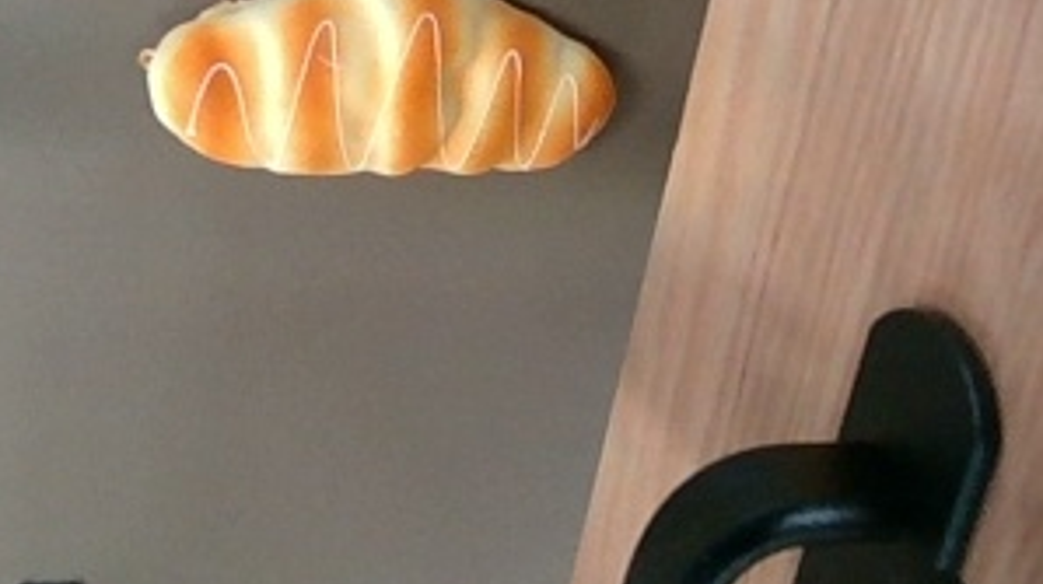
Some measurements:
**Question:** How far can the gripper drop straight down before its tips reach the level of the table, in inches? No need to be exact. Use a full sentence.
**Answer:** To bring its tips level with the table, the hand must descend 10 inches.

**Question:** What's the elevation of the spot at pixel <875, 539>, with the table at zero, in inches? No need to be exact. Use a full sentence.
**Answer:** Measured up from the table, the spot at pixel <875, 539> is at 11 inches.

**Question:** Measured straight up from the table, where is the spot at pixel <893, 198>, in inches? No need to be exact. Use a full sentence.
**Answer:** The spot at pixel <893, 198> is 10 inches above the table.

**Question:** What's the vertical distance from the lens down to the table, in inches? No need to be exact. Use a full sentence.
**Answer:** The lens's height over the table is 15 inches.

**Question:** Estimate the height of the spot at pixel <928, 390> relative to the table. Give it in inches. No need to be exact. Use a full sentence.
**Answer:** Measured up from the table, the spot at pixel <928, 390> is at 10 inches.

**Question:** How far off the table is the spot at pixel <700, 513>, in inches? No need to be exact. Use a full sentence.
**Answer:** The spot at pixel <700, 513> is 10 inches above the table.

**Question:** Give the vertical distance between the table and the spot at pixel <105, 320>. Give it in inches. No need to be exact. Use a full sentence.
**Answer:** Measured up from the table, the spot at pixel <105, 320> is at 0 inches.

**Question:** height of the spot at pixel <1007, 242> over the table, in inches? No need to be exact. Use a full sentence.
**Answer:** Relative to the table, the height of the spot at pixel <1007, 242> is 11 inches.

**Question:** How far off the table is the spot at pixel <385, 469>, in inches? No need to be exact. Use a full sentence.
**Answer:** Relative to the table, the height of the spot at pixel <385, 469> is 0 inches.

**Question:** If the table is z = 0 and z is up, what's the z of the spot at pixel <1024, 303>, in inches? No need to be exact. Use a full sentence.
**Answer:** Measured up from the table, the spot at pixel <1024, 303> is at 11 inches.

